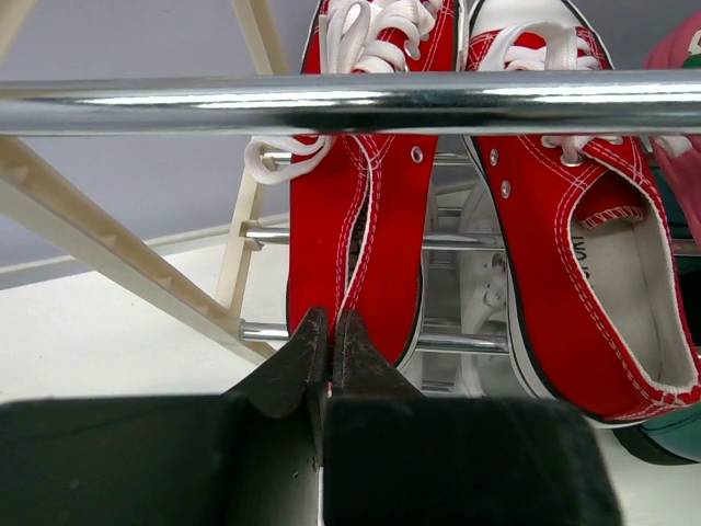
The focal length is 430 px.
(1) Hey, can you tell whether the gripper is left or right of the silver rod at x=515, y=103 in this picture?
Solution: left
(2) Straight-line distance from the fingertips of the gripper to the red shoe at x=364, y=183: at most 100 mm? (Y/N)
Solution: Y
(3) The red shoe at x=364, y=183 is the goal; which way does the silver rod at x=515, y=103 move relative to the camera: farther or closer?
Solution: farther
